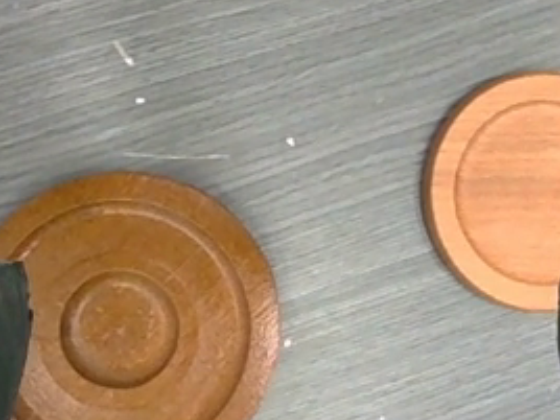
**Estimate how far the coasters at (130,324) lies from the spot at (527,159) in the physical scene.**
0.157 metres.

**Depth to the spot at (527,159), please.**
0.335 metres.

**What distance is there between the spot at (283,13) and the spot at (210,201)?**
0.074 metres.

